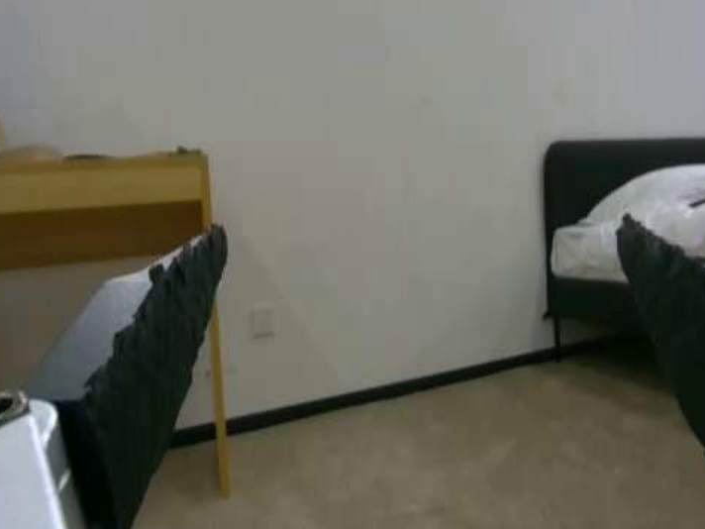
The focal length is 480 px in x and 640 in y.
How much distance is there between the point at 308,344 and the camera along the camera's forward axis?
6.686 feet

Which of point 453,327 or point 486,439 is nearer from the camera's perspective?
point 486,439

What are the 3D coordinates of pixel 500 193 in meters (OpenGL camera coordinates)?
(0.712, 0.255, -2.266)

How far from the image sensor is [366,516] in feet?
4.36

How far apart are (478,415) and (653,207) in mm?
959

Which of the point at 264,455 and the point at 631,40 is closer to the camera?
the point at 264,455

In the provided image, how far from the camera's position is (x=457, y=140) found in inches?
86.53

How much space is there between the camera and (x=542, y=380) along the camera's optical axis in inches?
83.89

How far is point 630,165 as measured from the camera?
2405 millimetres

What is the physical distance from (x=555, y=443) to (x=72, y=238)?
5.594 feet

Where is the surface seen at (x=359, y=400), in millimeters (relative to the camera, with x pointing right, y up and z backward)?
(37, -437, -2091)

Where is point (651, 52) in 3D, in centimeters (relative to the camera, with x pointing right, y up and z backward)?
(163.7, 86.9, -250.0)

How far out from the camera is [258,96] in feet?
6.40

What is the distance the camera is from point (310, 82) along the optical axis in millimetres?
2006

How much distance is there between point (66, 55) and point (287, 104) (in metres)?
0.78

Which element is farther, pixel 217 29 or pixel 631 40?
pixel 631 40

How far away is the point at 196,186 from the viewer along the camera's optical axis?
156.6 cm

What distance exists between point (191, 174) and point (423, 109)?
1.06m

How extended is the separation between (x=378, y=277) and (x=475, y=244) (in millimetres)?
494

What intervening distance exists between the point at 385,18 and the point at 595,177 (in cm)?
122.6

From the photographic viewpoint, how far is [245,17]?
6.294 ft
